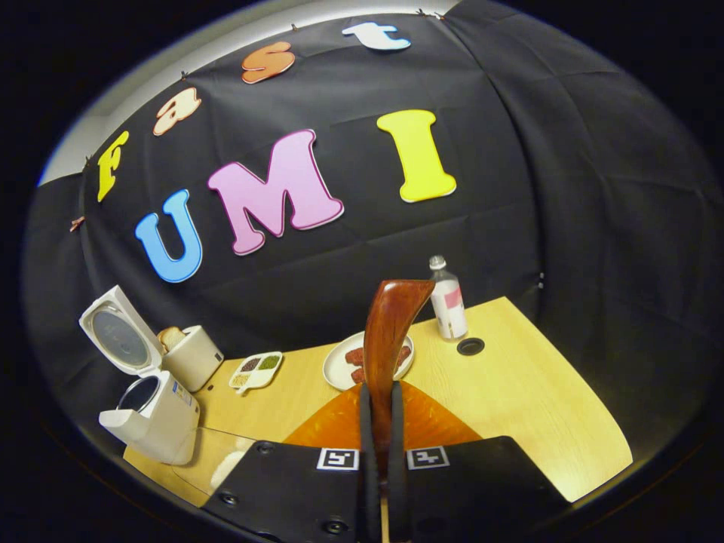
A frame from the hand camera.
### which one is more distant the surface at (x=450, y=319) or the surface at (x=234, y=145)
surface at (x=234, y=145)

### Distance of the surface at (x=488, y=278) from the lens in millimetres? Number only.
650

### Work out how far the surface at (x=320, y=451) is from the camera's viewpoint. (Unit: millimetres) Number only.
62

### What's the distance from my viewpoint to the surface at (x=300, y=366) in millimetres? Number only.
542

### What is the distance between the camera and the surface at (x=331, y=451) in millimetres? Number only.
63

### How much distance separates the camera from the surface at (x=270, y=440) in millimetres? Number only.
312

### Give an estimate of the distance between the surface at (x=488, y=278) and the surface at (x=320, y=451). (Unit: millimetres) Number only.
709

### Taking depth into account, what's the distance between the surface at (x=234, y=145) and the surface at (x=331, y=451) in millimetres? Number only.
786

